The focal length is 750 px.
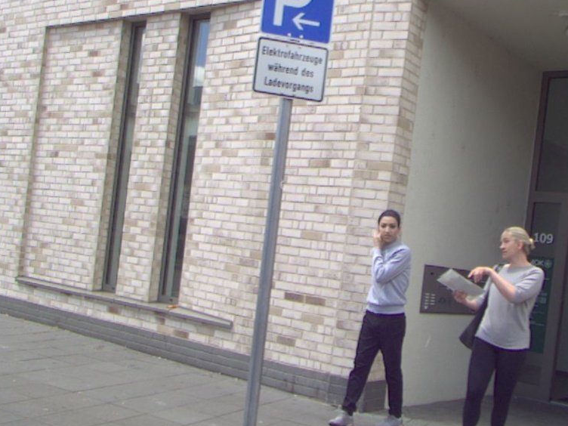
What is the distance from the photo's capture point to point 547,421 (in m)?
7.40

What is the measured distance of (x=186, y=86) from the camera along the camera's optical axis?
8.62 meters

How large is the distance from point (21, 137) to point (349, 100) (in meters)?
5.23

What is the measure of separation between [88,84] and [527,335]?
647 centimetres

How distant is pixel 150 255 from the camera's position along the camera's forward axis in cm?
855

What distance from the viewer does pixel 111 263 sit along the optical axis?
9.17 m

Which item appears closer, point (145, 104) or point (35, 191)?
point (145, 104)

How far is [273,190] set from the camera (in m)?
7.44

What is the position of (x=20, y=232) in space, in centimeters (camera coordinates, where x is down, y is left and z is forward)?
(26, 352, 1002)

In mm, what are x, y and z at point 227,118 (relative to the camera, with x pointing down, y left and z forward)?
(-965, 596, 8028)

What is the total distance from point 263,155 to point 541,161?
11.7 feet

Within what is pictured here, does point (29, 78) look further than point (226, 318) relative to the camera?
Yes

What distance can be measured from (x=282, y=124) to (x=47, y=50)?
424cm

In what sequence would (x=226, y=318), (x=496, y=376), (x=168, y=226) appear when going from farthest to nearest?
(x=168, y=226), (x=226, y=318), (x=496, y=376)

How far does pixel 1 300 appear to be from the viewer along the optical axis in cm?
1014

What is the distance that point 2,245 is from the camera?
10.2m

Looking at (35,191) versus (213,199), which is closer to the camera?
(213,199)

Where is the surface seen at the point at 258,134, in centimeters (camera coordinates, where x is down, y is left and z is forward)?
(-77, 26, 765)

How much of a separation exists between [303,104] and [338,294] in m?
2.93

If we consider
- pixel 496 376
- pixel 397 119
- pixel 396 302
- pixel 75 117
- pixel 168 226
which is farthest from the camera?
pixel 75 117

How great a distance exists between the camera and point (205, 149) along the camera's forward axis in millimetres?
8219

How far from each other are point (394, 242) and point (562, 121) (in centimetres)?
488

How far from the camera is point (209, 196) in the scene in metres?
8.11
